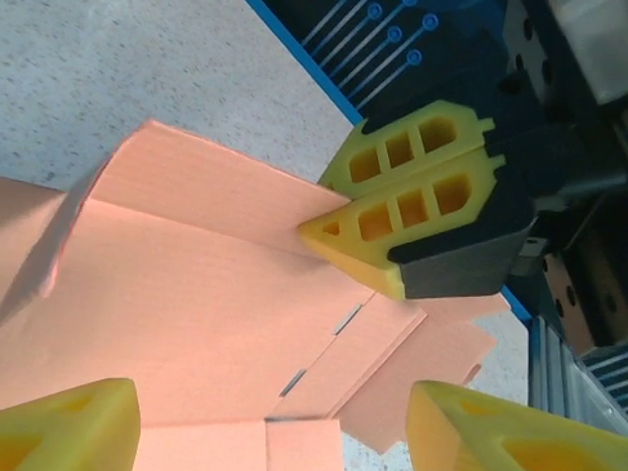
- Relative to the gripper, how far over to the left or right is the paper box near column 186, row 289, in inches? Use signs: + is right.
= -1.2
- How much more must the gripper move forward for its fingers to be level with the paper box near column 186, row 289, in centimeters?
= 7.3
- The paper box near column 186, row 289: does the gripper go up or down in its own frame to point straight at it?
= down
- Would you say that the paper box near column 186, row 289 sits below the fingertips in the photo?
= no
